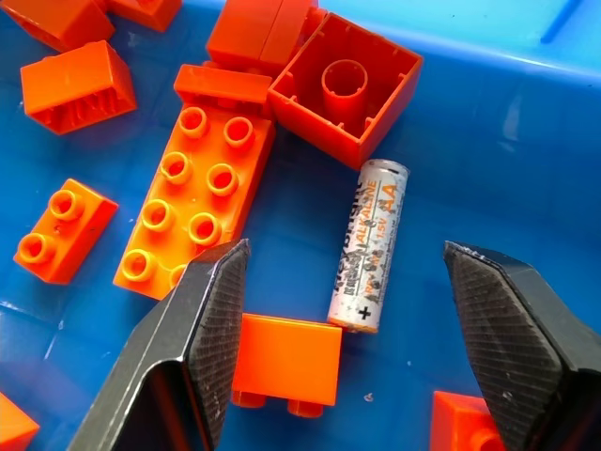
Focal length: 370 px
Report the depth value at the point at (164, 322). Answer in centimetres.
6.4 cm

Estimate the distance between the camera and the point at (266, 299). Answer in centimetres.
11.5 cm

Quick one: depth of the point at (400, 218) (centimetres)?
11.8 cm

Figure out whether the point at (159, 104) or the point at (477, 239) is nearer the camera.
The point at (477, 239)

distance camera the point at (24, 39)
Answer in centimetres.
14.6 cm

Looking at this photo, what's the depth of the point at (249, 73) (centimetres)?
11.6 cm

Distance of the point at (164, 322) relative to the point at (266, 299) (centimetres)?
5.3 cm

